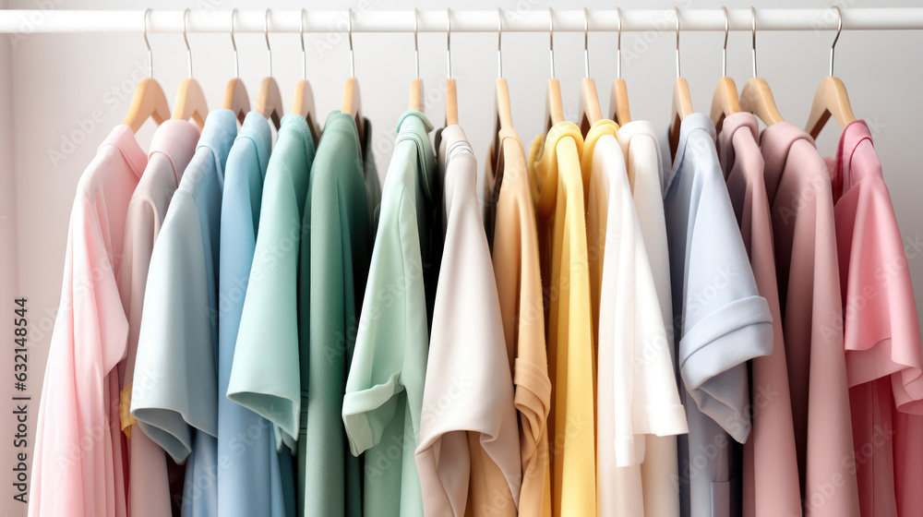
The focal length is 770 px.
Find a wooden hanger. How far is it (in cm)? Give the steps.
Location: (678, 96)
Edges: (675, 157), (678, 7)
Apparent size = sqrt((678 - 675)^2 + (157 - 7)^2) = 150 px
Real size: about 15.4 cm
Distance from the camera = focal length * real size / apparent size = 770 * 15.4 / 150 = 79.1 cm
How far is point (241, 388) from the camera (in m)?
0.621
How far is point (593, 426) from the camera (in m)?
0.648
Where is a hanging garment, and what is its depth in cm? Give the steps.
Location: (277, 291)
Edges: (291, 114), (299, 507)
Apparent size = sqrt((299 - 291)^2 + (507 - 114)^2) = 393 px
Real size: about 33.2 cm
Distance from the camera = focal length * real size / apparent size = 770 * 33.2 / 393 = 65.0 cm
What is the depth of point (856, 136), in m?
0.722
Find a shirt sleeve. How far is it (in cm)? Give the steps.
Location: (389, 331)
Edges: (373, 445), (414, 149)
Apparent size = sqrt((414 - 373)^2 + (445 - 149)^2) = 299 px
Real size: about 25.1 cm
Distance from the camera = focal length * real size / apparent size = 770 * 25.1 / 299 = 64.6 cm
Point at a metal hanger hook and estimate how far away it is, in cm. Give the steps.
Location: (618, 45)
Edges: (618, 78), (619, 7)
Apparent size = sqrt((619 - 618)^2 + (78 - 7)^2) = 71 px
Real size: about 7.6 cm
Distance from the camera = focal length * real size / apparent size = 770 * 7.6 / 71 = 82.4 cm
